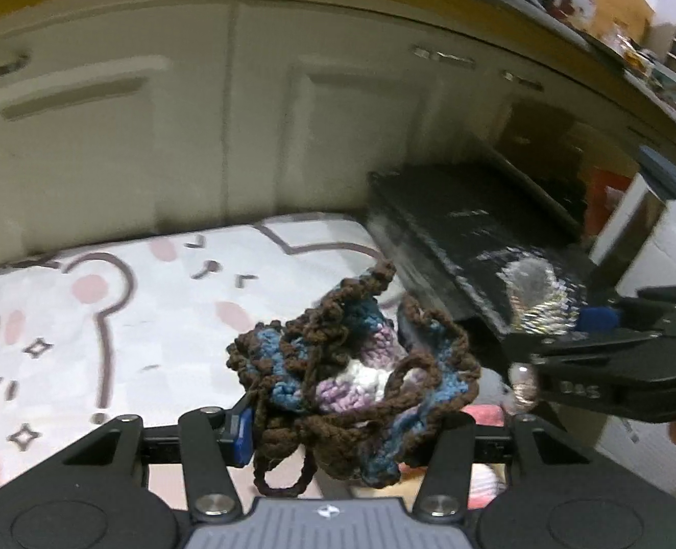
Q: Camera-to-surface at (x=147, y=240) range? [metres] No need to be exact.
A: approx. 0.43 meters
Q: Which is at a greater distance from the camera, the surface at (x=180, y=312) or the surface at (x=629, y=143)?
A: the surface at (x=629, y=143)
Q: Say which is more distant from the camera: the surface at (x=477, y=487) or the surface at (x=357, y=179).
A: the surface at (x=357, y=179)
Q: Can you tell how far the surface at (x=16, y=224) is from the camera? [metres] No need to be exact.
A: approx. 0.33 meters
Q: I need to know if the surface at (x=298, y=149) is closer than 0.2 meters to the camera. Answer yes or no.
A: no
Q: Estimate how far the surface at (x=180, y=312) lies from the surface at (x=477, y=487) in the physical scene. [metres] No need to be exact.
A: approx. 0.31 meters
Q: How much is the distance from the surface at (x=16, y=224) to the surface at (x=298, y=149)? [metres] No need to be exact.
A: approx. 0.37 meters
